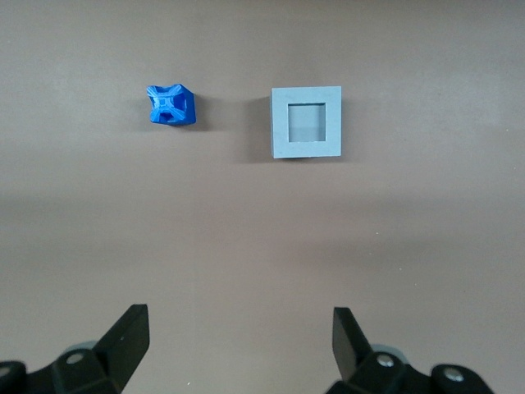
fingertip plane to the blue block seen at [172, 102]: 26.1 centimeters
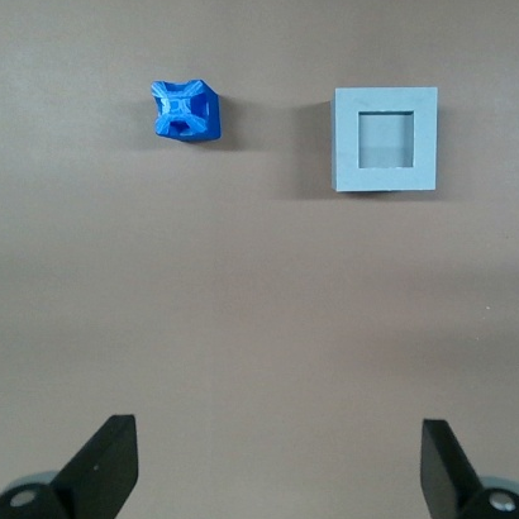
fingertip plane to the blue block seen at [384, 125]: 30.5 centimeters
